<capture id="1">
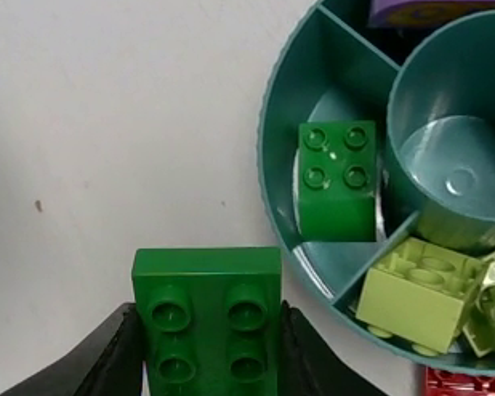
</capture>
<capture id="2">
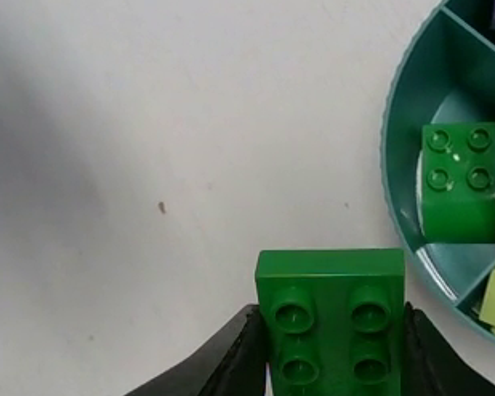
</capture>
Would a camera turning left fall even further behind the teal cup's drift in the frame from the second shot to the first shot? no
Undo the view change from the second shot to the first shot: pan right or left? left
